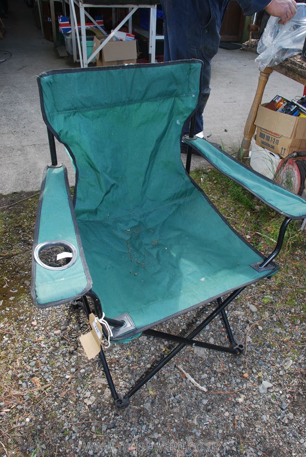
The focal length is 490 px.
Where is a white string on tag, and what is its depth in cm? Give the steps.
Position in the image: (106, 327)
Endpoints: (102, 313), (110, 344)
Size in the image = sqrt((110 - 102)^2 + (344 - 313)^2) = 32 px
True size: about 7.5 cm
Distance from the camera = focal length * true size / size in the image = 490 * 7.5 / 32 = 114.8 cm
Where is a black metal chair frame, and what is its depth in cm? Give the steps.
Position in the image: (162, 334)
Endpoints: (128, 405), (194, 115)
Size in the image = sqrt((194 - 128)^2 + (405 - 115)^2) = 297 px
True size: about 82.2 cm
Distance from the camera = focal length * true size / size in the image = 490 * 82.2 / 297 = 135.6 cm
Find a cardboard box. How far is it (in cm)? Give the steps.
Position in the image: (115, 52)
Endpoints: (92, 51), (136, 52)
Size in the image = sqrt((136 - 92)^2 + (52 - 51)^2) = 44 px
True size: about 29.8 cm
Distance from the camera = focal length * true size / size in the image = 490 * 29.8 / 44 = 331.9 cm
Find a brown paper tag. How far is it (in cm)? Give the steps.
Position in the image: (92, 338)
Endpoints: (89, 359), (94, 315)
Size in the image = sqrt((94 - 89)^2 + (359 - 315)^2) = 44 px
True size: about 10.4 cm
Distance from the camera = focal length * true size / size in the image = 490 * 10.4 / 44 = 115.8 cm
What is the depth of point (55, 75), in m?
1.334
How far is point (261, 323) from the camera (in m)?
1.616
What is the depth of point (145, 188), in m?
1.629
